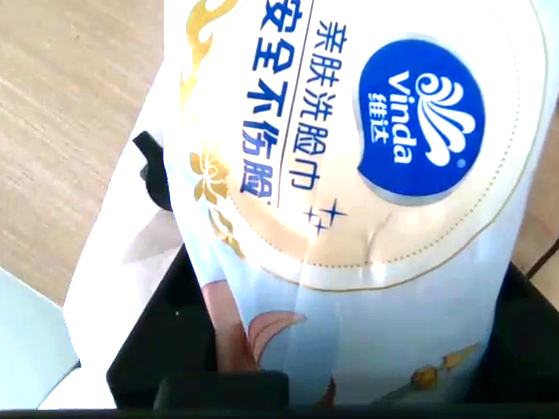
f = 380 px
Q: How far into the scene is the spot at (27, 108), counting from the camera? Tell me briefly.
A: About 32.9cm.
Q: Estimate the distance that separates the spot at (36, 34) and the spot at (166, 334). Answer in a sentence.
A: My estimate is 36.1cm.
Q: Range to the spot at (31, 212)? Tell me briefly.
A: Close to 32.3cm.
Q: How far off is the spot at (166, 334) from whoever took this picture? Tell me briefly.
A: Looks like 7.8cm.
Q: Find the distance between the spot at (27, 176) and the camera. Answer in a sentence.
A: The camera is 32.5cm from the spot at (27, 176).
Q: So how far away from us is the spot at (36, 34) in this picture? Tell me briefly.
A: 33.3cm, roughly.
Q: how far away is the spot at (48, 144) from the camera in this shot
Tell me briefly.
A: Around 32.7cm.
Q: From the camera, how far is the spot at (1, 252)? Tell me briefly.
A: Roughly 32.0cm from the viewpoint.
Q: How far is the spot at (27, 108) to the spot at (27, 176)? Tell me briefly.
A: Roughly 5.8cm in a straight line.
